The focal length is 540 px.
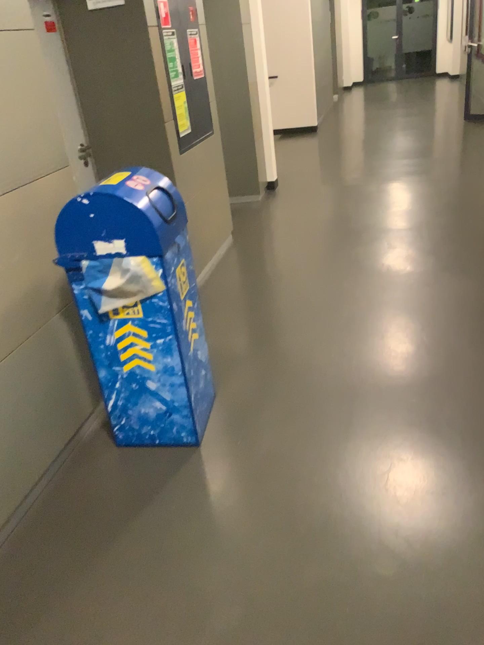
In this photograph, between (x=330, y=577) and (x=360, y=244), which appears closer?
(x=330, y=577)

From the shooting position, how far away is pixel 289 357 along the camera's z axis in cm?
271

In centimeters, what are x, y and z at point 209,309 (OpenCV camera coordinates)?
(-19, -3, 329)

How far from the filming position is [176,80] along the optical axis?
3373 millimetres

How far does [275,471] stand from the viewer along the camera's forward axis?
2.02m

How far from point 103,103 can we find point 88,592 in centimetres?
263

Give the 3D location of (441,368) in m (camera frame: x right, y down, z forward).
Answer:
(0.92, 0.24, 2.47)

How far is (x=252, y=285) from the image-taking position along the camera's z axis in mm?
3549

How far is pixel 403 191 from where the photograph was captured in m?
4.99

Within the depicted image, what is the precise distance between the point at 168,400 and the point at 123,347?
0.28 metres

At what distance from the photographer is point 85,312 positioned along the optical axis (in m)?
2.03

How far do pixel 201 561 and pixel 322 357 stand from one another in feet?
4.05

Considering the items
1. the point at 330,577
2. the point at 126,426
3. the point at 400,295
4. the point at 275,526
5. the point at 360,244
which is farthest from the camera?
the point at 360,244

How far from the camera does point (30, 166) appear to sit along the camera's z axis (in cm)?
199

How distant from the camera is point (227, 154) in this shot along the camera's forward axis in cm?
498

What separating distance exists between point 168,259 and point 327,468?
96cm

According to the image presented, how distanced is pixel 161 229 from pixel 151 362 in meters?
0.52

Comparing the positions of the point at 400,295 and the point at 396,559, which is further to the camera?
the point at 400,295

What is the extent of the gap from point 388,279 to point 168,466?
190 cm

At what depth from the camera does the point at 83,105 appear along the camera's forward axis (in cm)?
321

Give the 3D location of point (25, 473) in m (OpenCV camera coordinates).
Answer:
(-0.78, 0.58, 1.97)

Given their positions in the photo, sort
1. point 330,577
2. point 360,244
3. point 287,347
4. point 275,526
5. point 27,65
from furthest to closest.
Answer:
point 360,244, point 287,347, point 27,65, point 275,526, point 330,577
